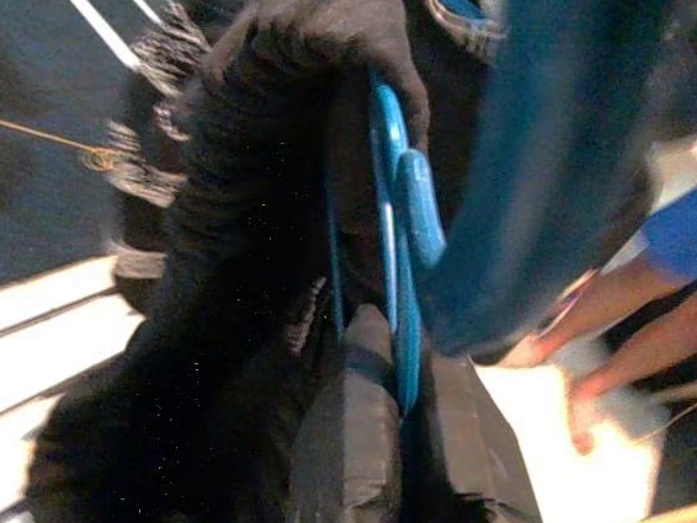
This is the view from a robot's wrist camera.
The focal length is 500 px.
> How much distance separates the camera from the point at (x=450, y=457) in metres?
0.063 m
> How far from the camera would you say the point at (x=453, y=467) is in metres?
0.062 m
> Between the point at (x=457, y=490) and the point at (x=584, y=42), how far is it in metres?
0.060 m
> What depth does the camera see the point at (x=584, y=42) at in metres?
0.066 m
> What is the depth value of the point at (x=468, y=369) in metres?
0.076 m
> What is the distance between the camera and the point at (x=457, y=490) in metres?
0.059 m
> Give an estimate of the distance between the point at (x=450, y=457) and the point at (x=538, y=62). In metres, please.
0.056 m
